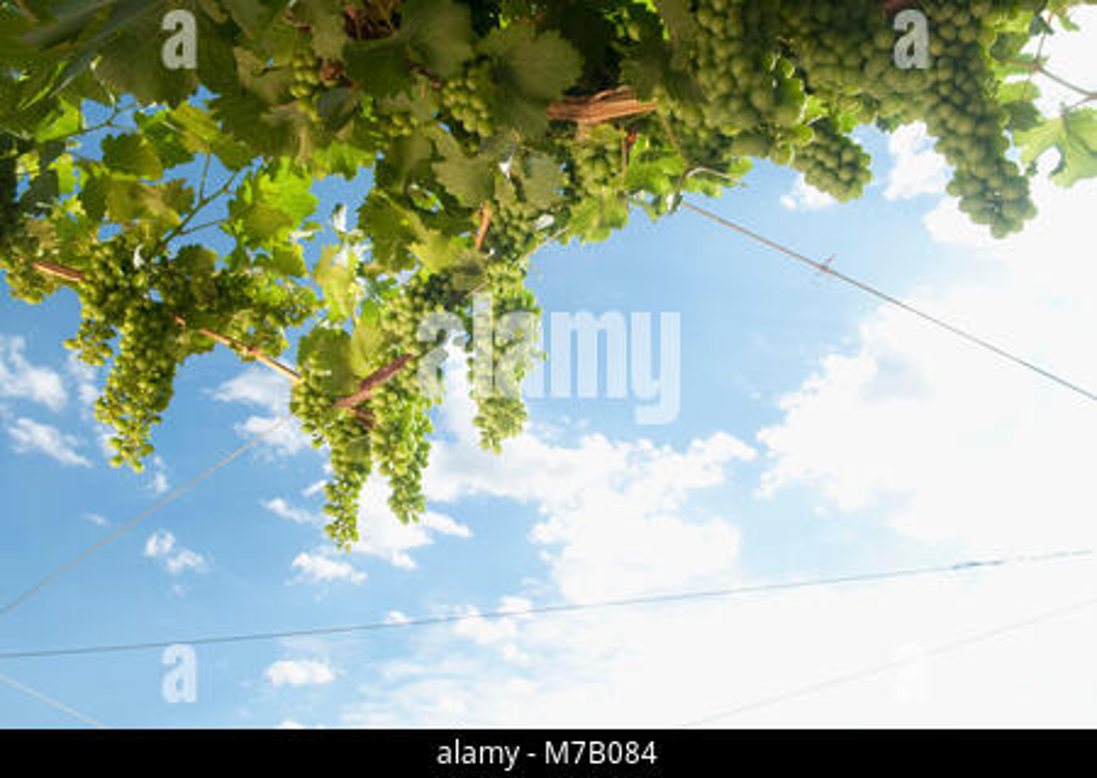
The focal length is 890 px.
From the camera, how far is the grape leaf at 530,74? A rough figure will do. about 796 mm
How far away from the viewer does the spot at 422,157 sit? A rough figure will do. about 882 mm
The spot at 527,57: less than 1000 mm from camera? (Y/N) Y
